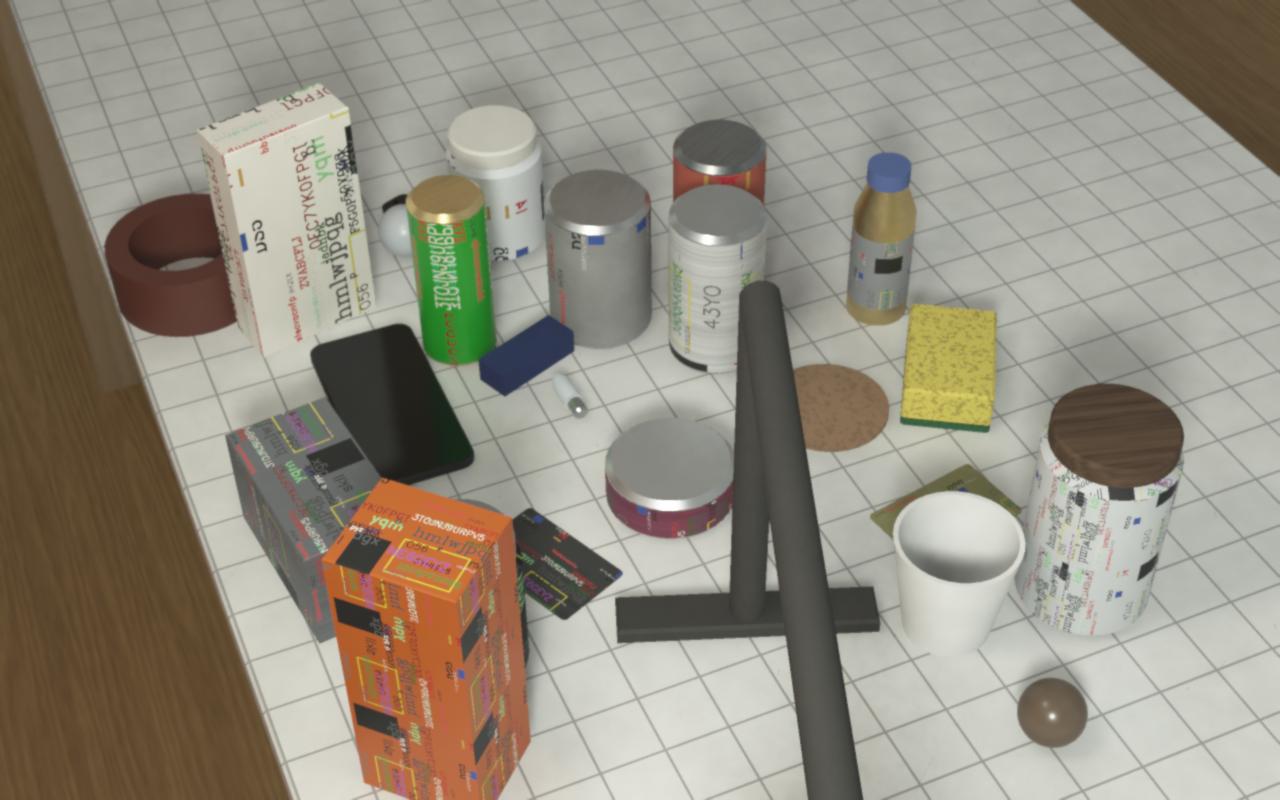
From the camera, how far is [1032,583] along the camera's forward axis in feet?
3.643

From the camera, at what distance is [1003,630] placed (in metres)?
1.121

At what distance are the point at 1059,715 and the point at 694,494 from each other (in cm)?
26.7

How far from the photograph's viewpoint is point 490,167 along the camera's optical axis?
1330 mm

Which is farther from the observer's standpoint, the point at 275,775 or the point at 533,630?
the point at 275,775

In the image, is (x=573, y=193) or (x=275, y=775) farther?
(x=275, y=775)

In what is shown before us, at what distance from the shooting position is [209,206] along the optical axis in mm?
1368

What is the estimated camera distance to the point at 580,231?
124.4cm

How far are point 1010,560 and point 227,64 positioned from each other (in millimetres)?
867

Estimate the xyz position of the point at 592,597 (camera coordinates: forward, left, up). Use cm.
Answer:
(114.3, 3.0, -12.3)

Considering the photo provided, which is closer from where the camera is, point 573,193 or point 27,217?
point 573,193

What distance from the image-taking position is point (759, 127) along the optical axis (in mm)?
1521

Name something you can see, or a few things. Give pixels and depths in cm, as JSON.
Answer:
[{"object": "jar", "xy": [1099, 508], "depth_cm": 103.8}, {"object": "bottle", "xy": [882, 242], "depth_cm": 128.2}]

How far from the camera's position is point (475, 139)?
1336 mm

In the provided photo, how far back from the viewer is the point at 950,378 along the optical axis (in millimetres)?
1241

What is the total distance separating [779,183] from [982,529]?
0.446 meters

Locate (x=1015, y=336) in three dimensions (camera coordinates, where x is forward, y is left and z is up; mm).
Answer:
(1323, -271, 46)

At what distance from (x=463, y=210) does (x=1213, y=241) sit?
1.918 ft
